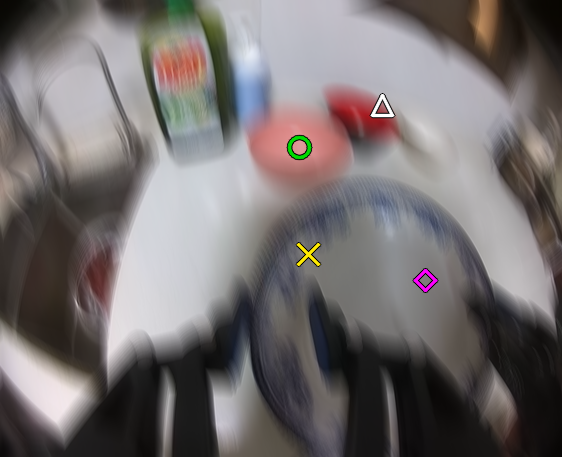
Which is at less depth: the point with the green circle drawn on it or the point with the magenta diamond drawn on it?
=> the point with the magenta diamond drawn on it
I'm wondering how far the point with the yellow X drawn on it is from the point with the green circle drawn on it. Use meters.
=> 0.199 meters
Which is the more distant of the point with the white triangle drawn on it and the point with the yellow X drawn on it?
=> the point with the white triangle drawn on it
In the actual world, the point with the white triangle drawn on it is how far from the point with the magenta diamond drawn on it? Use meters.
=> 0.371 meters
